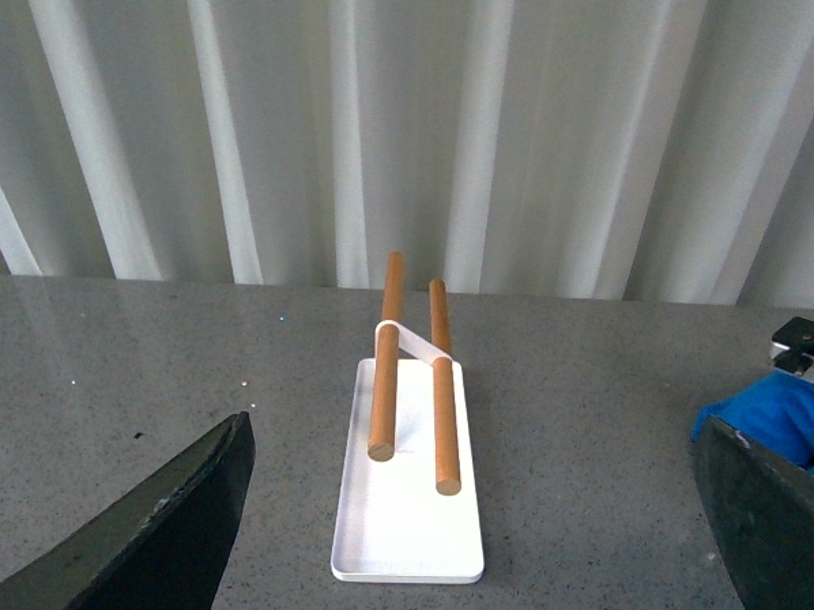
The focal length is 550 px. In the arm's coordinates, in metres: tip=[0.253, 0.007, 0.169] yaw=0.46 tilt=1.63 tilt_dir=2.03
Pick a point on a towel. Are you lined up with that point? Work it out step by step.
Towel: at (787, 410)
Where the gripper would land if lowered straight down: below the image
Gap right in the image ≈ 0.271 m
Gap up in the image ≈ 0.246 m
Image right, in the arm's axes = (cos(yaw), sin(yaw)) = (cos(0.46), sin(0.46)) = (0.896, 0.444)
Image up, in the arm's axes = (-sin(yaw), cos(yaw)) = (-0.444, 0.896)
Move = gap right × image right + gap up × image up = 0.271 × (0.896, 0.444) + 0.246 × (-0.444, 0.896) = (0.134, 0.341) m
Target = tip + move = (0.253, 0.007) + (0.134, 0.341) = (0.387, 0.348) m
Distance to move = √(0.134² + 0.341²) = 0.366 m
Lined up (within 0.02 m)? 0.366 ≥ 0.02, so no
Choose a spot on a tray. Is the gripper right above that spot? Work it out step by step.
Tray: at (406, 512)
Where the gripper would land if lowered straight down: below the image
Gap right in the image ≈ -0.011 m
Gap up in the image ≈ 0.228 m
Image right, in the arm's axes = (cos(yaw), sin(yaw)) = (cos(0.46), sin(0.46)) = (0.896, 0.444)
Image up, in the arm's axes = (-sin(yaw), cos(yaw)) = (-0.444, 0.896)
Move = gap right × image right + gap up × image up = -0.011 × (0.896, 0.444) + 0.228 × (-0.444, 0.896) = (-0.111, 0.199) m
Target = tip + move = (0.253, 0.007) + (-0.111, 0.199) = (0.142, 0.206) m
Distance to move = √((-0.111)² + 0.199²) = 0.228 m
Lined up (within 0.02 m)? 0.228 ≥ 0.02, so no
